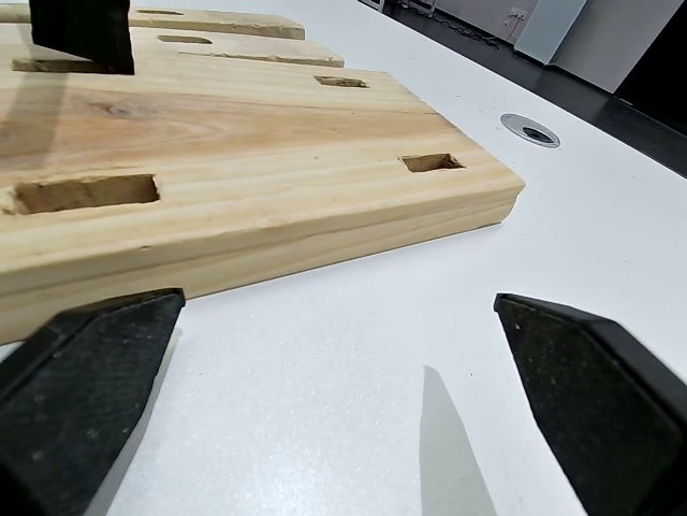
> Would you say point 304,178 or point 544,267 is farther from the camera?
point 544,267
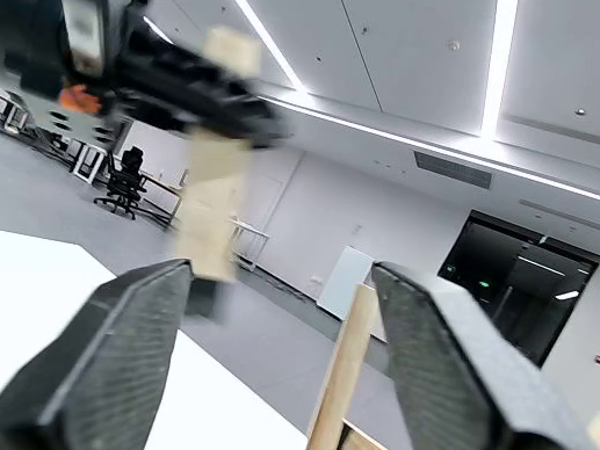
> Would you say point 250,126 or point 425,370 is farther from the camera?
point 250,126
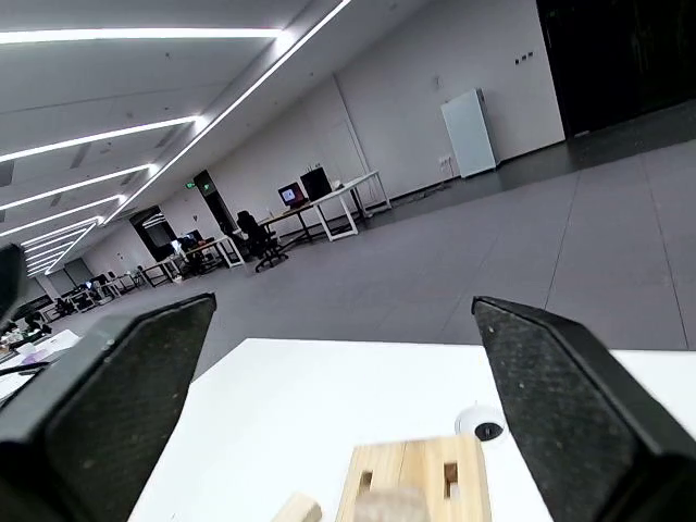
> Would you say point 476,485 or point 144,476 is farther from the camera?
point 476,485
